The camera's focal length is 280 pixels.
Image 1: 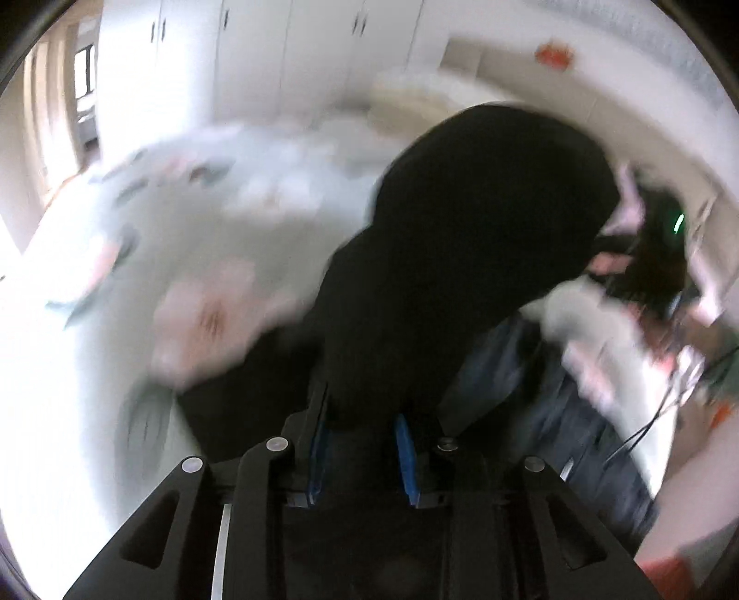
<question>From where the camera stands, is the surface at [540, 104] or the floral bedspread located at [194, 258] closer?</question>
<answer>floral bedspread located at [194, 258]</answer>
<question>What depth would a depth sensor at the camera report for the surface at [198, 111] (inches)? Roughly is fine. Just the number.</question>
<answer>45</answer>
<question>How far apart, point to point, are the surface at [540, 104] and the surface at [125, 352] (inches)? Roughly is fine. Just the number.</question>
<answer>65</answer>
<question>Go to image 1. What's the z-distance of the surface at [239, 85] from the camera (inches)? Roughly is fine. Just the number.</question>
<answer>46</answer>
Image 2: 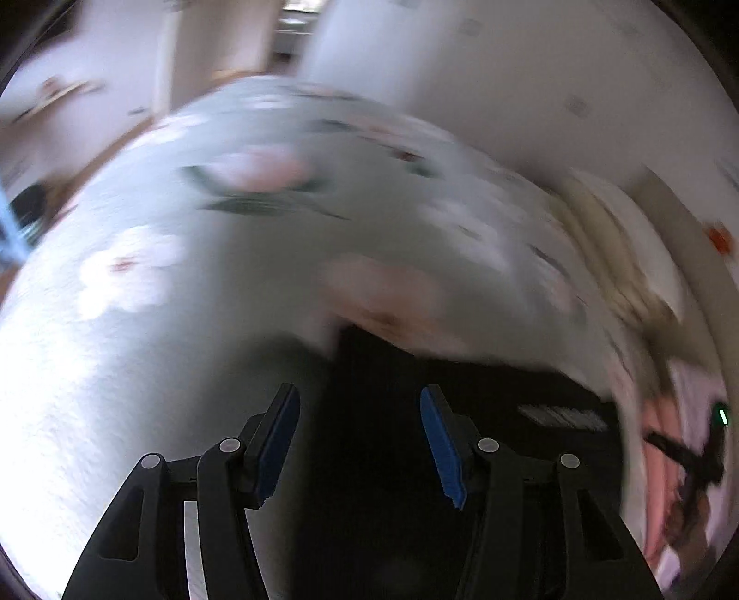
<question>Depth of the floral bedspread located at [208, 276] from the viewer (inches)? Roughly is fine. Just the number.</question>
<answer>11</answer>
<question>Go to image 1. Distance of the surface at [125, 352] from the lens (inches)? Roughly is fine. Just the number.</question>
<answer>10</answer>
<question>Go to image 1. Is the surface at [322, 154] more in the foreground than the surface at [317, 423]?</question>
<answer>No</answer>
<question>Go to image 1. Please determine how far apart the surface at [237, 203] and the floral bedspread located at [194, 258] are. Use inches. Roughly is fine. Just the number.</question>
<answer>7</answer>
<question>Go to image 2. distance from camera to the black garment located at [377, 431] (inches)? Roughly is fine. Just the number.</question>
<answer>10</answer>
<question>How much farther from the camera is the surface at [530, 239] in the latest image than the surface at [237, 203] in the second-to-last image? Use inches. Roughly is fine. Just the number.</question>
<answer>6</answer>
